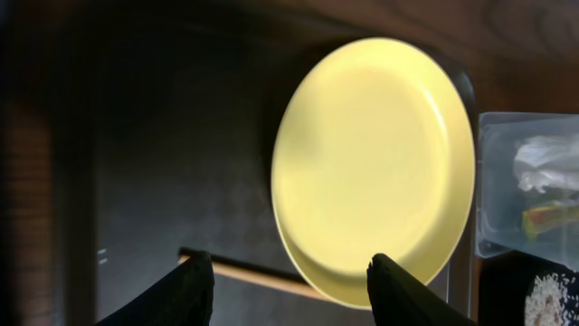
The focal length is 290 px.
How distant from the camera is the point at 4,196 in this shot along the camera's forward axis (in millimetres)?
125

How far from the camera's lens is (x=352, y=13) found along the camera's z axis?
209mm

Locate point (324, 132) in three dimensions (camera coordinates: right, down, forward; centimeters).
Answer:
(2.2, -2.1, 19.8)

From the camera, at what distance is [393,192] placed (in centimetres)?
23.0

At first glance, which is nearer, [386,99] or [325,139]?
[325,139]

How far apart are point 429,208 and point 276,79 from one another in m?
0.17

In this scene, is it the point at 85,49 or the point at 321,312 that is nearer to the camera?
the point at 85,49

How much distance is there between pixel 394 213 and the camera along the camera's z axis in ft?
0.76

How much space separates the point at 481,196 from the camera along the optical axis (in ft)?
0.91

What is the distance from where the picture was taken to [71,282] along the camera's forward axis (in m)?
0.14

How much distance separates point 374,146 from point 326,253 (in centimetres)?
8.5

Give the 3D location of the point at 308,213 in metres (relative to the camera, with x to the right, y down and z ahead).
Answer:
(0.011, 0.033, 0.194)

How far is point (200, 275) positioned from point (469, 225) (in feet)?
0.90

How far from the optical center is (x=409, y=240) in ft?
0.78

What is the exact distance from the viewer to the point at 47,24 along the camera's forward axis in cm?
13.1

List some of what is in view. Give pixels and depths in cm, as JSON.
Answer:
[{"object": "plate", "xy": [375, 172], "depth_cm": 22.1}]

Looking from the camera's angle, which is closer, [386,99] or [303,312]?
[303,312]

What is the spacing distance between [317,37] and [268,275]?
0.522 ft
